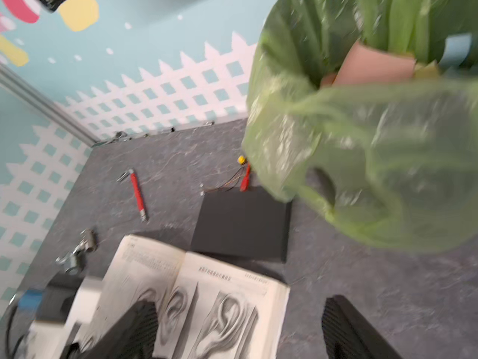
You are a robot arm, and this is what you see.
The planar move that aligns the end effector with the pink sticky note at (368,66) is 4.9 inches right and 2.7 inches up.
For the fingertips to be even with the crinkly green-bagged bin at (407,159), the arm must advance 2.4 inches.
Seen from the camera, the pink sticky note at (368,66) lies at a depth of 9.8 inches.
